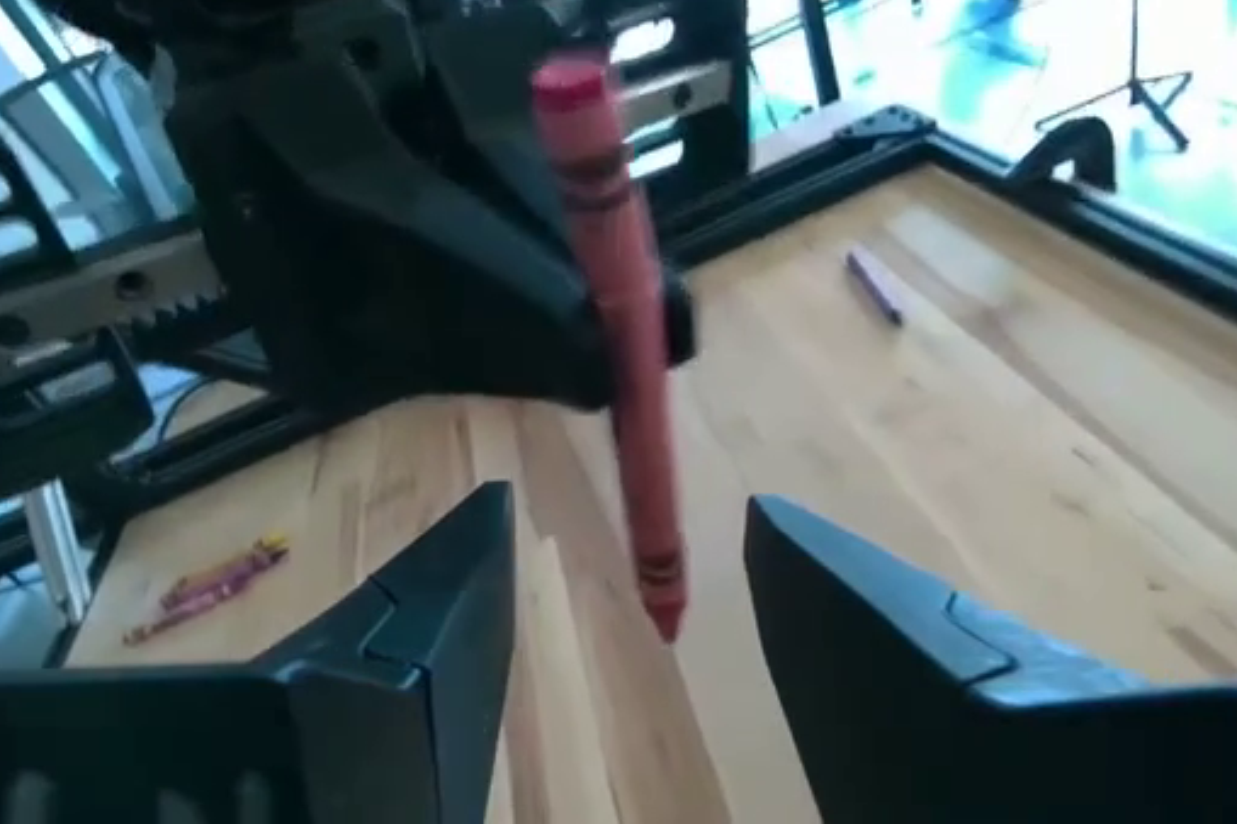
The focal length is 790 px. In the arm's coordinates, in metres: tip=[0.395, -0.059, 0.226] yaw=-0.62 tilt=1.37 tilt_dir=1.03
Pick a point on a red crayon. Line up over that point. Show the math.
Red crayon: pixel (611, 314)
Going straight down, the gripper lands at: (653, 520)
Gap right in the image ~ 0.005 m, after correcting for the viewing angle (in raw pixels, the point is left of the landing spot)
Gap up in the image ~ 0.003 m
Image right, in the arm's axes = (cos(yaw), sin(yaw)) = (cos(-0.62), sin(-0.62)) = (0.814, -0.581)
Image up, in the arm's axes = (-sin(yaw), cos(yaw)) = (0.581, 0.814)
Move = gap right * image right + gap up * image up = 0.005 * (0.814, -0.581) + 0.003 * (0.581, 0.814) = (0.006, 0.000) m
Target = tip + move = (0.395, -0.059) + (0.006, 0.000) = (0.401, -0.059) m
Length of the move = sqrt(0.006**2 + 0.000**2) = 0.006 m
Already lined up (within 0.02 m)? 0.006 < 0.02, so yes
